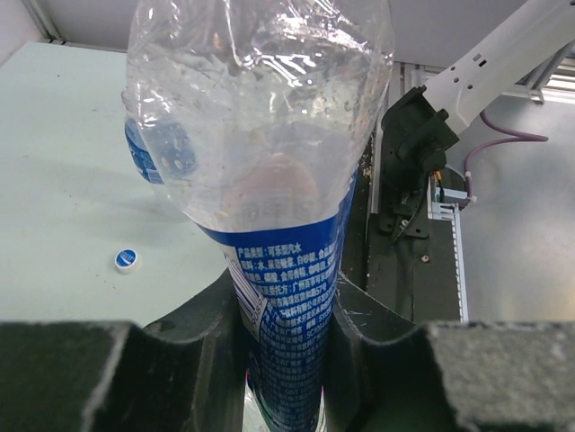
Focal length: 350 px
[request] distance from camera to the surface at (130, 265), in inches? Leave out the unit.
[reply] 17.9
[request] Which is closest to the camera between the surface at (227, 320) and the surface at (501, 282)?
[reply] surface at (227, 320)
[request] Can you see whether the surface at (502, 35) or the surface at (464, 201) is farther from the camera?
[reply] surface at (464, 201)
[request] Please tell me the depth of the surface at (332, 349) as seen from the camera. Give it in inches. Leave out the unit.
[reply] 3.4
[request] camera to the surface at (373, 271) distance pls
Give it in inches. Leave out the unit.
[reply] 18.3
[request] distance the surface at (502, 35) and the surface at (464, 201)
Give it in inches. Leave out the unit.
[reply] 9.2
